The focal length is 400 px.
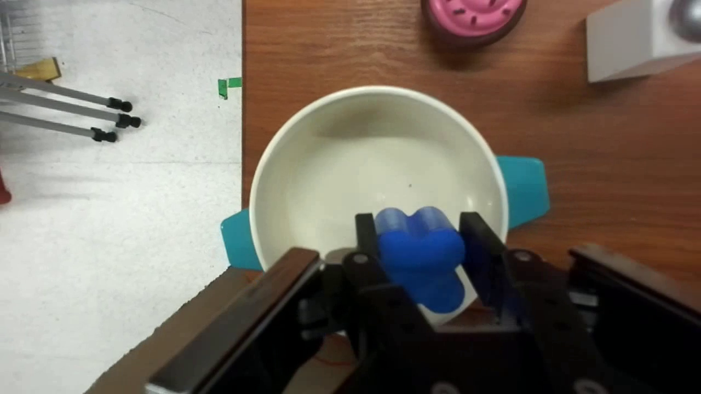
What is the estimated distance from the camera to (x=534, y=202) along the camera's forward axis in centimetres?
18.2

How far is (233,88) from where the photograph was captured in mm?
996

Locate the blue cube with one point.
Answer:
[420, 249]

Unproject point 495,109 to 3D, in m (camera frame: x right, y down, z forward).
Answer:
(0.084, -0.052, 0.235)

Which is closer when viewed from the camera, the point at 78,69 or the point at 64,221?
the point at 78,69

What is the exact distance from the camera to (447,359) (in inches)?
3.10

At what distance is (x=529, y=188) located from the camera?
0.182m

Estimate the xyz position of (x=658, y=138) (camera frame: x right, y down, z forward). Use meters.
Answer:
(0.171, -0.034, 0.225)

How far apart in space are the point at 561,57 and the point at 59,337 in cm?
148.1

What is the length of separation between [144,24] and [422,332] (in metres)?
1.149

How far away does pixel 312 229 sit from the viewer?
251 millimetres

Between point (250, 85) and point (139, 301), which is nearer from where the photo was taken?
point (250, 85)

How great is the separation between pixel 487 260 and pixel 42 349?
1531 mm

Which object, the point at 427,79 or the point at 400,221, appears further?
the point at 427,79

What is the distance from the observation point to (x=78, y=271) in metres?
1.157

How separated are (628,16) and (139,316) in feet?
4.216

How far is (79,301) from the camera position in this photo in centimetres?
117.3

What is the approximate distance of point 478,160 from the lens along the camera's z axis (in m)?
0.188
